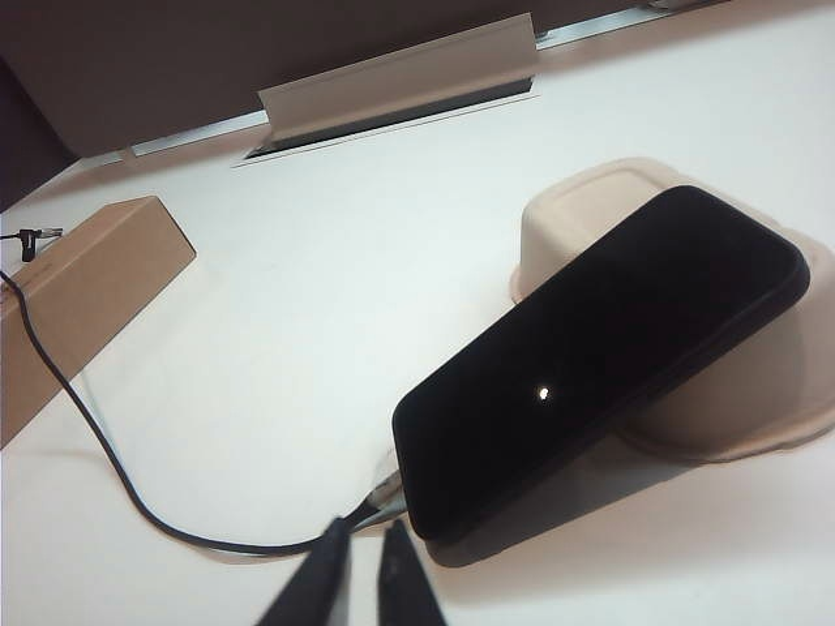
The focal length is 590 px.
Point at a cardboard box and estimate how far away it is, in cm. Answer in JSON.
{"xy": [94, 279], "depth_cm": 46.5}
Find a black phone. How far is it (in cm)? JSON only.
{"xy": [685, 279], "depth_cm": 20.9}
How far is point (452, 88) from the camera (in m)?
0.716
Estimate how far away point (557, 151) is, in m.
0.483
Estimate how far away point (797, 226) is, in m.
0.315
